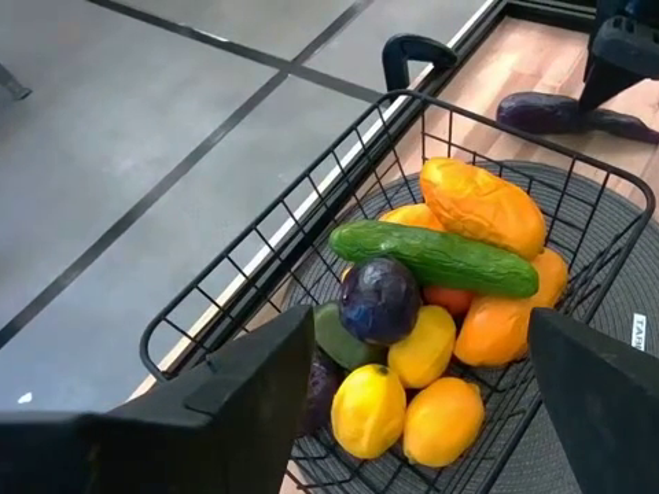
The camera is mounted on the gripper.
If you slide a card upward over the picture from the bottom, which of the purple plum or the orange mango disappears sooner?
the purple plum
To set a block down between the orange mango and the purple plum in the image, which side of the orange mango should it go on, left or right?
left
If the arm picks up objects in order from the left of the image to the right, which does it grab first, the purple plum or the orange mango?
the purple plum
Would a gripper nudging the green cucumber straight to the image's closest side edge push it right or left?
right
